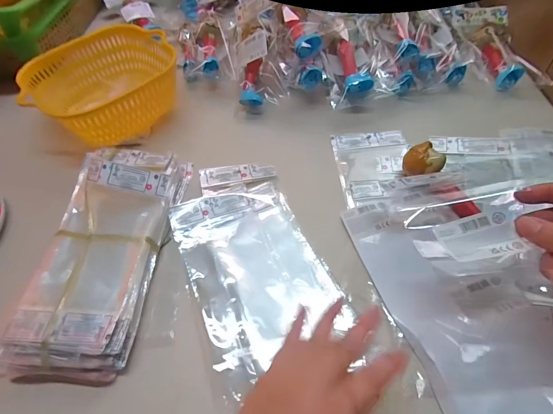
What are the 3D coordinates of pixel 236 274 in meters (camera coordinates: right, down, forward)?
(-0.044, 0.073, 0.353)

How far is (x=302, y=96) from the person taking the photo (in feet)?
1.659

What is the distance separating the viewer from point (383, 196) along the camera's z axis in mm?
399

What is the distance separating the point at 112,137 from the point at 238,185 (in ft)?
0.632

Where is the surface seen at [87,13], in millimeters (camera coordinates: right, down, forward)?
(-373, -380, 633)

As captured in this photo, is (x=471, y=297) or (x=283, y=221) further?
(x=283, y=221)

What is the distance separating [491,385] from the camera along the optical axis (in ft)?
0.907

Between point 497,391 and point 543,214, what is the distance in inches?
5.95

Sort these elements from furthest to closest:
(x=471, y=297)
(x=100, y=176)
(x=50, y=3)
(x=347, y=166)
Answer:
(x=50, y=3), (x=347, y=166), (x=100, y=176), (x=471, y=297)

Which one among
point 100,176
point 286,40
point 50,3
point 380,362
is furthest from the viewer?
point 50,3

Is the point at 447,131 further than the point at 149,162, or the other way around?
the point at 447,131

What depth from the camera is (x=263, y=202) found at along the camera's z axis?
0.400 metres

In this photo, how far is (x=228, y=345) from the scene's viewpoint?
12.27 inches

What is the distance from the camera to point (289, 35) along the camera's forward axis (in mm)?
482

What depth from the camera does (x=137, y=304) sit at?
32.4cm

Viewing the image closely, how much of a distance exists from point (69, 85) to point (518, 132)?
0.644 metres

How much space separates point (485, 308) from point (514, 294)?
0.032m

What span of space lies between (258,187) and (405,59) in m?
0.288

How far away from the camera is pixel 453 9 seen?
0.546 metres

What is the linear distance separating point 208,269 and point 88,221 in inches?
5.81

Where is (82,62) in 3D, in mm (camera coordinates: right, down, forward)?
(-309, -230, 511)

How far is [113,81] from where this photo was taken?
54.4 centimetres

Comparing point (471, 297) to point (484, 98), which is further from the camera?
point (484, 98)
